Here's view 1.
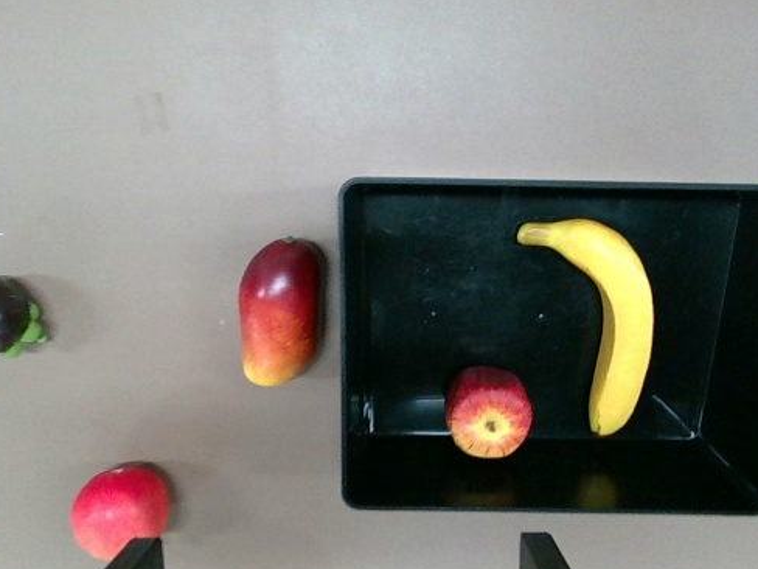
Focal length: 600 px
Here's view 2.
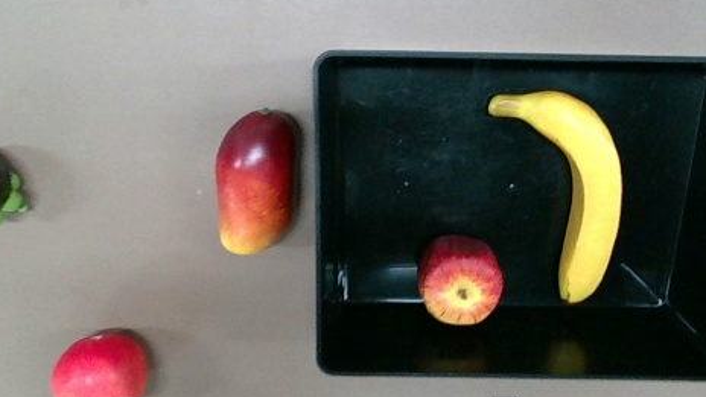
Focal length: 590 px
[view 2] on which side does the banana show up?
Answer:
Right
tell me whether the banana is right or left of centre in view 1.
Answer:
Right
